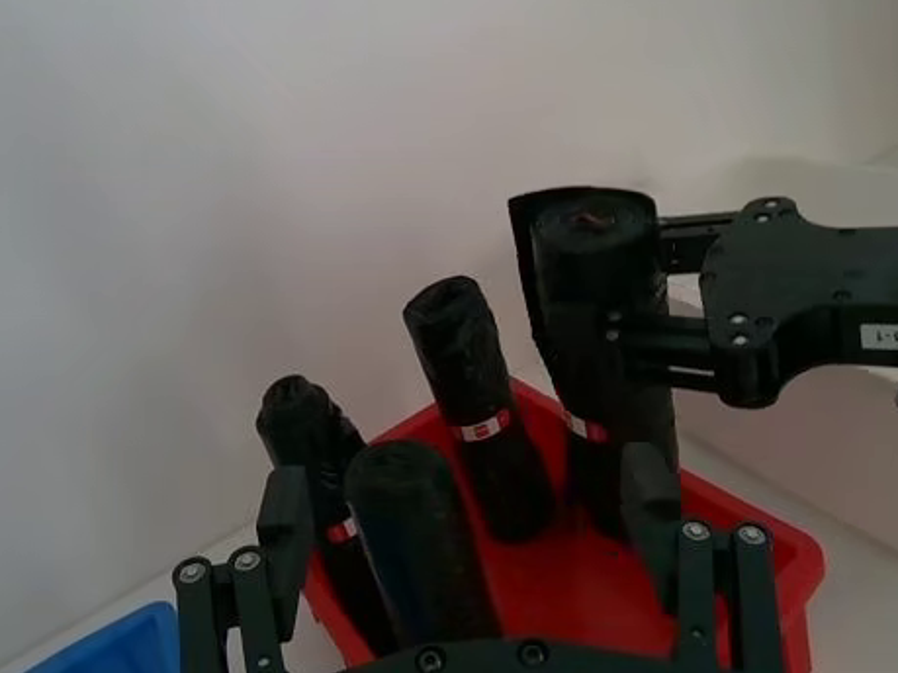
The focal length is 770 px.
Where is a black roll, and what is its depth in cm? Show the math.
Location: (450, 321)
Endpoints: (448, 423), (514, 398)
Size in pixels = √((514 − 448)² + (423 − 398)²) = 71 px
Physical size ≈ 3.9 cm
Distance from the camera = focal length × physical size / size in pixels = 770 × 3.9 / 71 = 42.3 cm
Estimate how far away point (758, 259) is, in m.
0.26
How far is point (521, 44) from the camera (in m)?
0.59
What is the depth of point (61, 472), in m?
0.48
